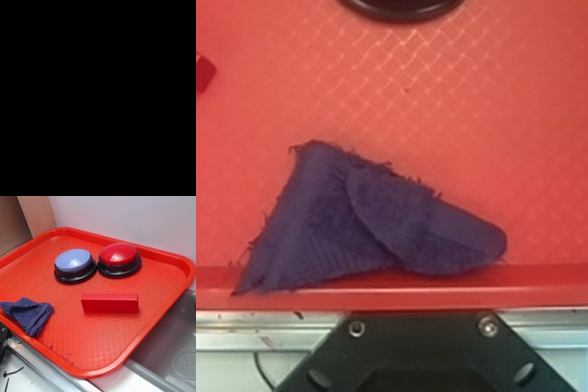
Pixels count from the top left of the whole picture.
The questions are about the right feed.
The point at (576, 145) has a depth from the camera of 289mm.
The crumpled blue-purple cloth @ (370, 221) appears at a camera distance of 263mm.
The distance from the camera to the point at (390, 205) is 265mm.
The point at (350, 264) is at a depth of 269mm.
The estimated distance from the point at (576, 145) to the crumpled blue-purple cloth @ (370, 221) is 108mm.
The range from the camera to the point at (267, 255) is 268mm.
The point at (491, 111) sits 287mm from the camera.
The point at (502, 37) appears at a camera distance of 287mm.
